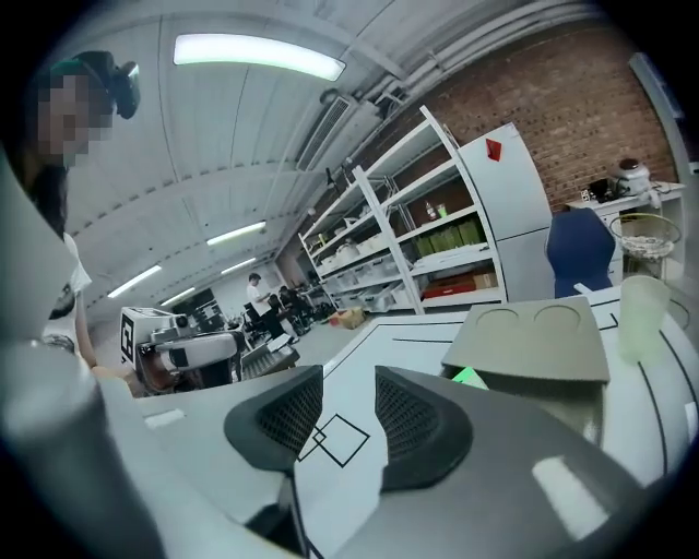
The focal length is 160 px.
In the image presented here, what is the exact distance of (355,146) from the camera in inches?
84.24

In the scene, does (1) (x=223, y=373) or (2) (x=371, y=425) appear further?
(2) (x=371, y=425)

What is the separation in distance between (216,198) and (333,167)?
81.48 inches

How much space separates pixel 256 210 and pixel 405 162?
3156mm

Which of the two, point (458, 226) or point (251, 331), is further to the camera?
point (251, 331)

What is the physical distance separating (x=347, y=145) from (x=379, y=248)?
1673mm

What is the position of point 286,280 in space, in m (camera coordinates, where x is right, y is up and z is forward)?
(-2.383, 0.173, 6.016)

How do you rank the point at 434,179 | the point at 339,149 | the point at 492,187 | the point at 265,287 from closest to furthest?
the point at 492,187 < the point at 434,179 < the point at 339,149 < the point at 265,287

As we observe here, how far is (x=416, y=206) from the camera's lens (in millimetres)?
2092

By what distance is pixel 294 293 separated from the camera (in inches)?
171.47

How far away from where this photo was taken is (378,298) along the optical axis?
2343 mm

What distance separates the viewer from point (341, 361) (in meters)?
0.466

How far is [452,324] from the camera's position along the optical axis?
38.9 centimetres

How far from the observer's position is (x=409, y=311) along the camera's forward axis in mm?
2451

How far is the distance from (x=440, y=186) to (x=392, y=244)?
3.301 ft

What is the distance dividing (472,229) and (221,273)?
6.523 m

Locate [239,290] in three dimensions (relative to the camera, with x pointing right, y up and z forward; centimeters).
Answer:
(-394.9, -22.8, 529.3)

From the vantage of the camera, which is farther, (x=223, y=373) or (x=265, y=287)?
(x=265, y=287)

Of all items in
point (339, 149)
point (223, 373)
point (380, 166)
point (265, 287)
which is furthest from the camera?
point (265, 287)

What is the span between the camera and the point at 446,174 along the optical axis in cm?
136.2

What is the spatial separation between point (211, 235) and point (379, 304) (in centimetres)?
388.7

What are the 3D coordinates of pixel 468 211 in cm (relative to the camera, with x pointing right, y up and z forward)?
(103.8, 64.4, 119.3)

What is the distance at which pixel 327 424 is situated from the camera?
264 mm
